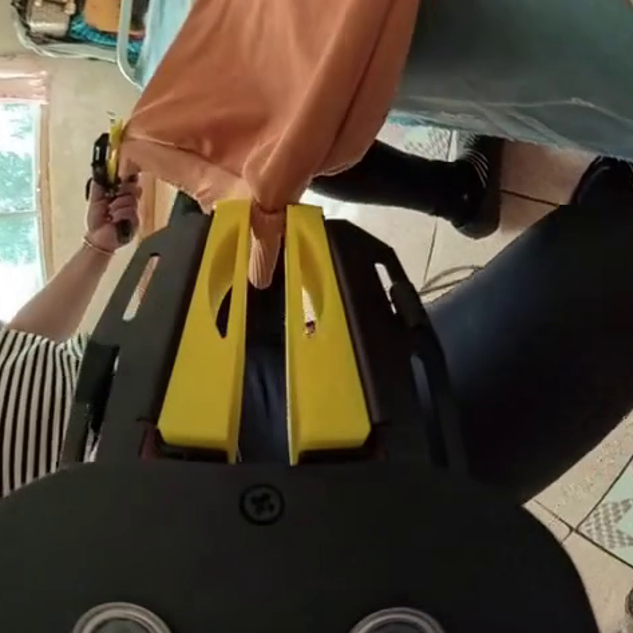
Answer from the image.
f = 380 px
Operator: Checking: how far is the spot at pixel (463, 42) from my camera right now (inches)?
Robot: 10.3 inches
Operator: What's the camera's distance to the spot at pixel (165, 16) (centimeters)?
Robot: 85.8 centimeters
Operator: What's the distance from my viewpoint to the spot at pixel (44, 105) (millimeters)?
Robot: 2553 millimeters
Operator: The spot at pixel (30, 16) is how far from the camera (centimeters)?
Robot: 158.9 centimeters
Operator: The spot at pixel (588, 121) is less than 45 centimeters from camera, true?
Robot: Yes
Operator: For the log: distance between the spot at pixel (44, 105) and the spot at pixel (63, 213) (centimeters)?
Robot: 115.0 centimeters
